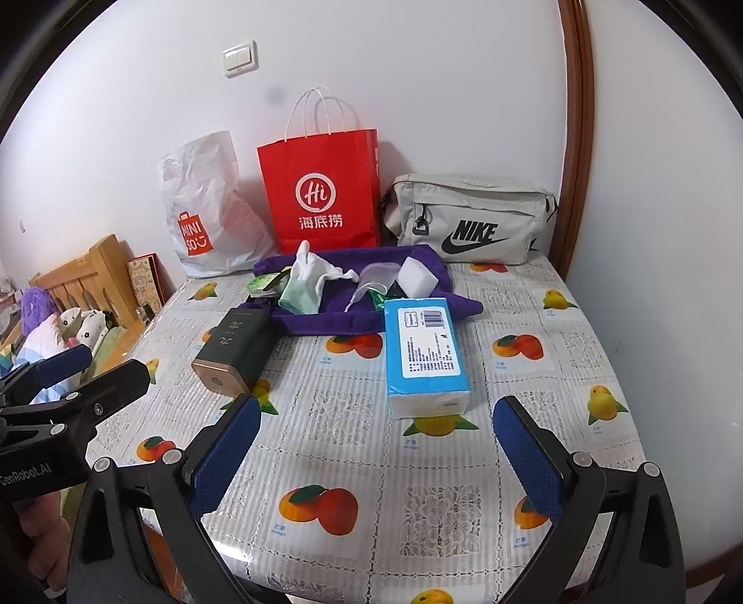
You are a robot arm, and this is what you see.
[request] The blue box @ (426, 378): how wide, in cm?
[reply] I'd say 8.7 cm.
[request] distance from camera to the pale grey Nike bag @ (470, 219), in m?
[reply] It's 0.526 m away.
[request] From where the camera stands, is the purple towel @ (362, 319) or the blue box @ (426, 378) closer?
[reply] That would be the blue box.
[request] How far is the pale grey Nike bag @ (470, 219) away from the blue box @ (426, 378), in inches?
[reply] About 14.6 in.
